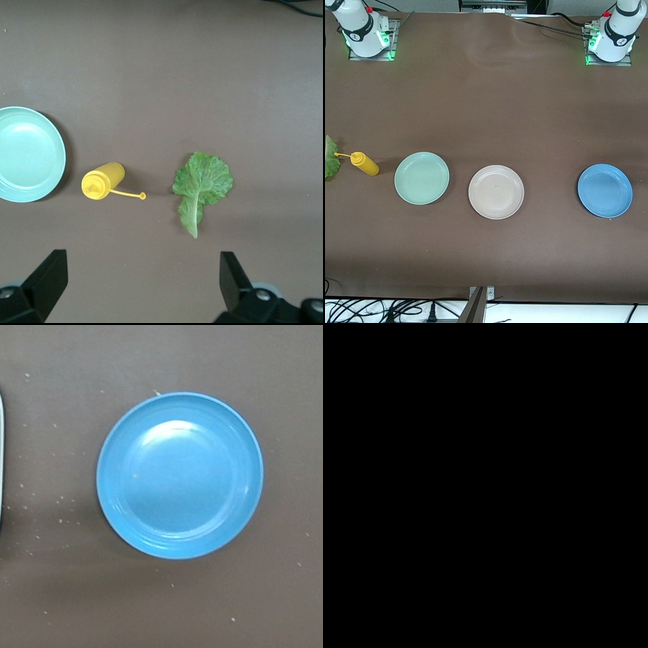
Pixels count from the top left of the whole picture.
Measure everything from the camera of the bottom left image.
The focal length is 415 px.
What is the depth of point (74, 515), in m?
0.53
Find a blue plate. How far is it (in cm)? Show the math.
Location: (180, 475)
Edges: (96, 475), (263, 475)
Apparent size = 263 − 96 = 167 px
Real size ≈ 19.9 cm
Distance from the camera = focal length × real size / apparent size = 415 × 19.9 / 167 = 49.5 cm
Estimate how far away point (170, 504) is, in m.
0.52
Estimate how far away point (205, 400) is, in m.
0.47
